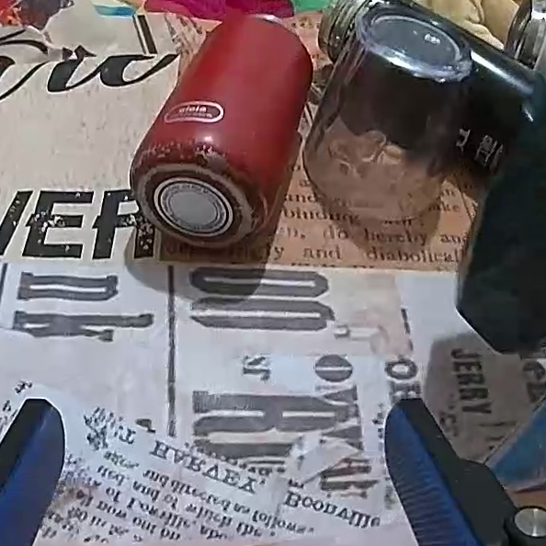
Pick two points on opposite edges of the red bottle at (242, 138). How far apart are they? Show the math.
True span ≈ 5.7 cm
Endpoints: (166, 100), (292, 163)
Apparent span = sqrt((292 - 166)^2 + (163 - 100)^2) = 141 px
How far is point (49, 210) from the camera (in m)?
0.26
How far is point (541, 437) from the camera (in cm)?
20.1
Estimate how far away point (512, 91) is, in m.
0.25
